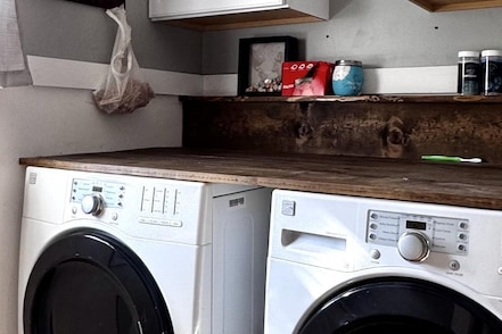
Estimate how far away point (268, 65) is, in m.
2.27
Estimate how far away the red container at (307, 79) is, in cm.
208.6
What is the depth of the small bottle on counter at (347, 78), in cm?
202.3
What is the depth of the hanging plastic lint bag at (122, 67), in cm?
204.9
